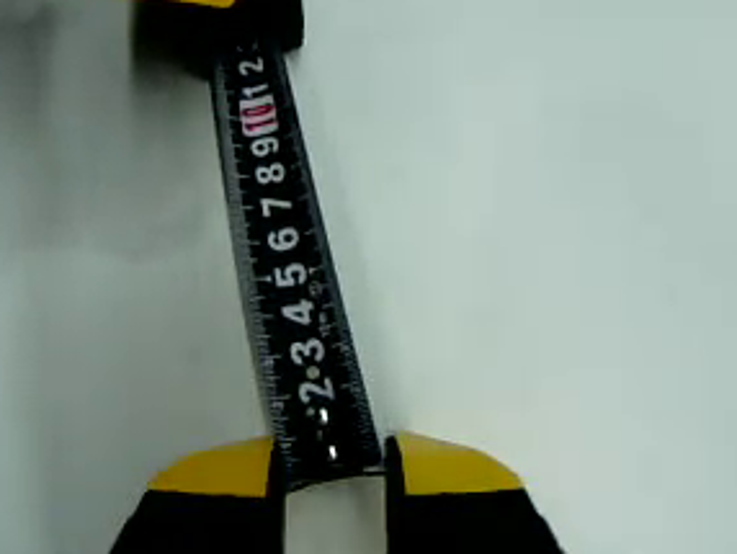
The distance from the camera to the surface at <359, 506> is 138 mm.
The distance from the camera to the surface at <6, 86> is 184 mm.
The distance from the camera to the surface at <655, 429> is 137 mm.
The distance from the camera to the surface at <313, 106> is 169 mm.
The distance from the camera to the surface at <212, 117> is 171 mm.
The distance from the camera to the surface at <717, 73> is 163 mm.
